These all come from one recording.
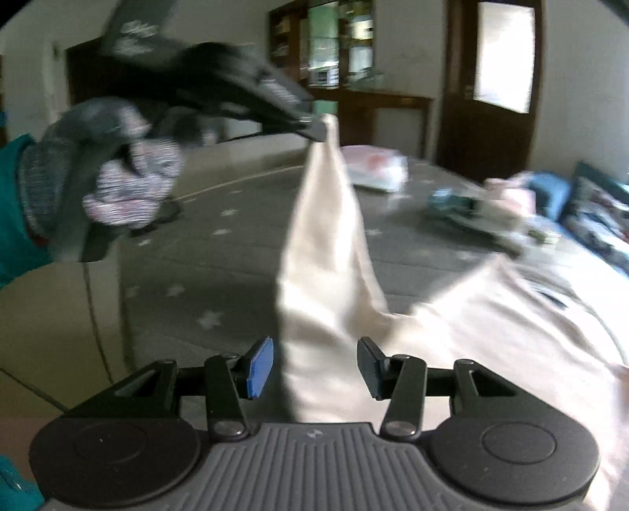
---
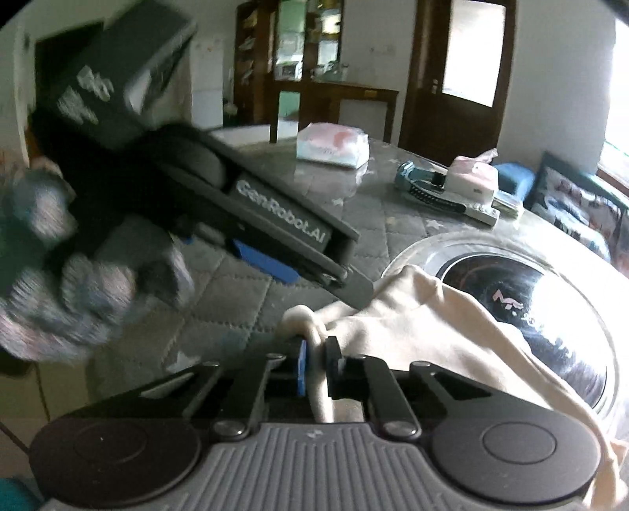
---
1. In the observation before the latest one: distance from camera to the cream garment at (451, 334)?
Measured from the camera, the cream garment at (451, 334) is 0.25 metres away.
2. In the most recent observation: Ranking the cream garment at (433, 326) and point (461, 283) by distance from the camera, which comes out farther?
Of the cream garment at (433, 326) and point (461, 283), the one sitting further away is point (461, 283).
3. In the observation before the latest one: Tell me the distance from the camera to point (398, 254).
The camera's distance to point (398, 254) comes out to 0.36 metres.
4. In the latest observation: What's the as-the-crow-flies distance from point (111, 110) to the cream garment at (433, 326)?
The real-world distance between point (111, 110) and the cream garment at (433, 326) is approximately 0.23 metres.
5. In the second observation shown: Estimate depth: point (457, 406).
The scene depth at point (457, 406) is 0.06 metres.
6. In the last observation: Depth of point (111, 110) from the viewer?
The range from the camera to point (111, 110) is 0.07 metres.
